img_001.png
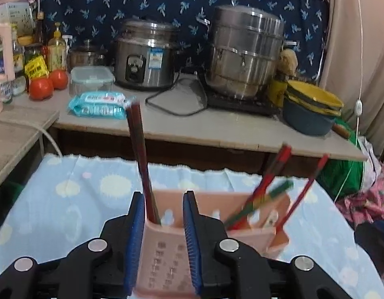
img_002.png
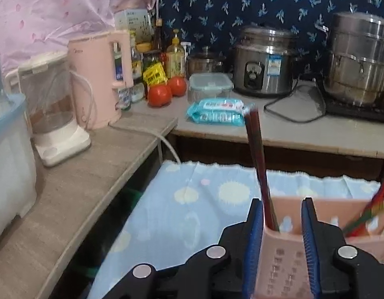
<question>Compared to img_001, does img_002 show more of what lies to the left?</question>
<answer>yes</answer>
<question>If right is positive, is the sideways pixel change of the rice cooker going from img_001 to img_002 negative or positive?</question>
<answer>positive</answer>
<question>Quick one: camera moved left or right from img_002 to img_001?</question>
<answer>right</answer>
